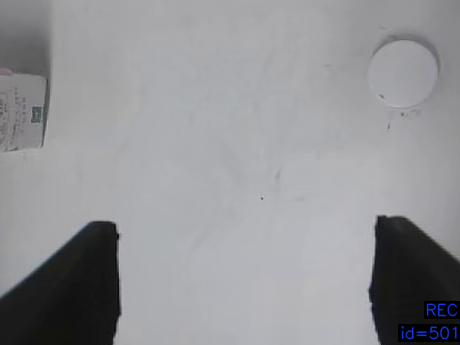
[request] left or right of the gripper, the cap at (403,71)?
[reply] Right.
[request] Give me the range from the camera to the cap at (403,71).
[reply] Around 0.317 meters.
